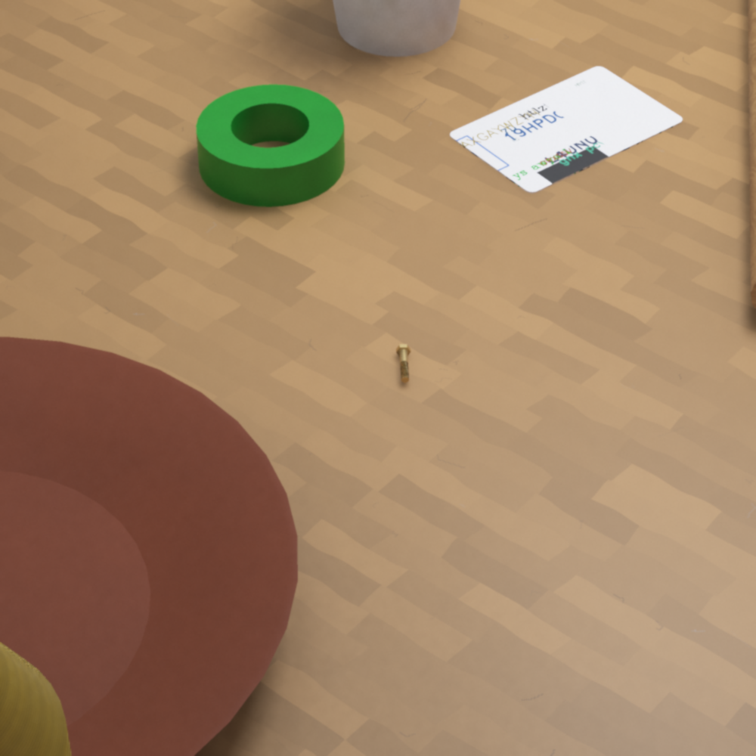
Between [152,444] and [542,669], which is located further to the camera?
[152,444]

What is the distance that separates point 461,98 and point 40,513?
29.5cm

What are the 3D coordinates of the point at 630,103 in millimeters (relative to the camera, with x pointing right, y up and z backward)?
(108, 117, -876)

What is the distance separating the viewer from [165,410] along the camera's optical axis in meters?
0.703

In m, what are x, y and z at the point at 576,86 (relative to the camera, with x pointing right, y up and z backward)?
(0.086, 0.126, -0.886)

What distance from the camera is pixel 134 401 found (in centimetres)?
70.8

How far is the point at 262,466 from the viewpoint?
0.676 metres

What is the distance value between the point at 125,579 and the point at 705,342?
237mm

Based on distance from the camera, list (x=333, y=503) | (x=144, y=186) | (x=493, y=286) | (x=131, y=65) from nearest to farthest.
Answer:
(x=333, y=503) → (x=493, y=286) → (x=144, y=186) → (x=131, y=65)

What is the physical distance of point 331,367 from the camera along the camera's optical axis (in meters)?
0.749

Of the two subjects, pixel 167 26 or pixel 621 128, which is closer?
pixel 621 128

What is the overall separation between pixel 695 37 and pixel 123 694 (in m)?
0.442

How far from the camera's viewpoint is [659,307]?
2.539 ft

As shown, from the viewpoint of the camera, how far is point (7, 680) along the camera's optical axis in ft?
1.450

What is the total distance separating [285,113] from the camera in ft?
2.779

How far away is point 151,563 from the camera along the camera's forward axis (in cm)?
66.9

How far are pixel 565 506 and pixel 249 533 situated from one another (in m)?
0.110
